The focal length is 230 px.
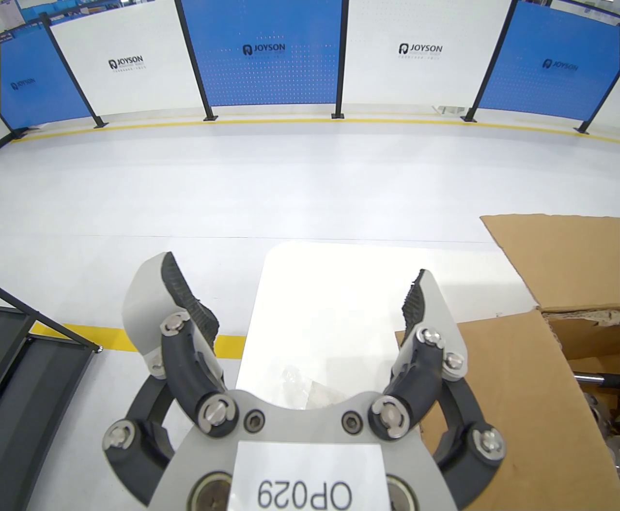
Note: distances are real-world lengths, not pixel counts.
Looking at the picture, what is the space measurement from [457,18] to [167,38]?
8.662 ft

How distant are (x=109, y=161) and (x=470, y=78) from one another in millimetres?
3565

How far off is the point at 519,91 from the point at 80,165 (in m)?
4.43

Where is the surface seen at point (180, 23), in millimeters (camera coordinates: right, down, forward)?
(-1075, -2156, 1937)

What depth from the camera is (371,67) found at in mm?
2145

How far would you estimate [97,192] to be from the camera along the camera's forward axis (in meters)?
1.74

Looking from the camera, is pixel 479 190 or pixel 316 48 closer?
pixel 479 190

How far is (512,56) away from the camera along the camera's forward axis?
196.9 centimetres

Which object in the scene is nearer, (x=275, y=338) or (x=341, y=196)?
(x=275, y=338)

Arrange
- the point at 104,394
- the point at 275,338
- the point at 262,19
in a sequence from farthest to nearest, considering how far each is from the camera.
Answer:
1. the point at 262,19
2. the point at 104,394
3. the point at 275,338

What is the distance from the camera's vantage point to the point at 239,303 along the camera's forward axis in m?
1.12

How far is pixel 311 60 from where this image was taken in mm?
2126

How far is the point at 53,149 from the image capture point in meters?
2.26

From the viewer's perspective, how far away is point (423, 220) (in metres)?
1.46

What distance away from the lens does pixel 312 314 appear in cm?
37.4

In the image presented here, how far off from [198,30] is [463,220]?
9.024 feet

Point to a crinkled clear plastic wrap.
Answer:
[303, 382]

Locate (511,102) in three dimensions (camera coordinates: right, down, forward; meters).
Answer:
(2.288, -1.690, 2.283)
